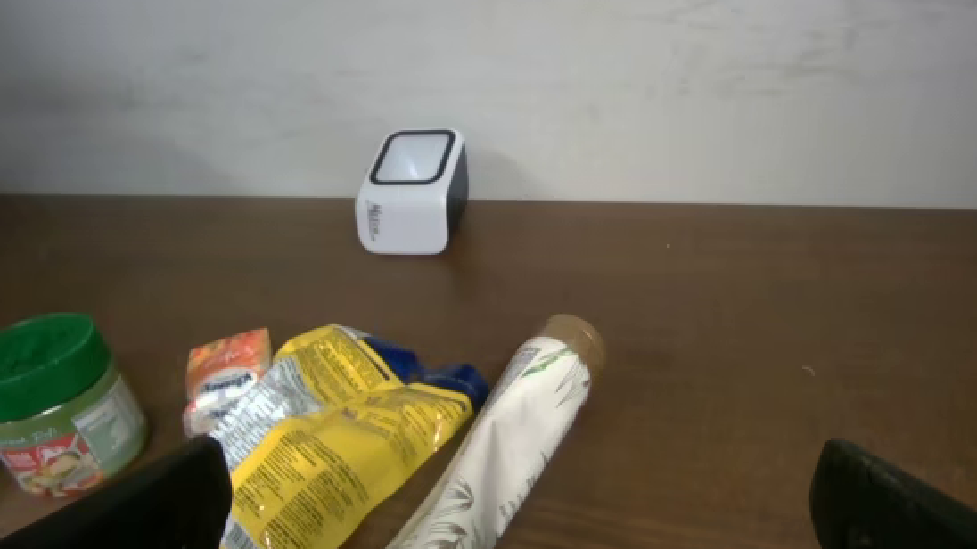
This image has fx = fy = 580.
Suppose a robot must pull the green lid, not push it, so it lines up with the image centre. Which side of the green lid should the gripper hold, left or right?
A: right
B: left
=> A
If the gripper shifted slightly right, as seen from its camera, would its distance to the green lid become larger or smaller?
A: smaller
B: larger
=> B
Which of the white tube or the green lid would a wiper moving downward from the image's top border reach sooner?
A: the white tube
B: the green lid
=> B
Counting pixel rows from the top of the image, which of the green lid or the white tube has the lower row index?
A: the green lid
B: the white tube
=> A
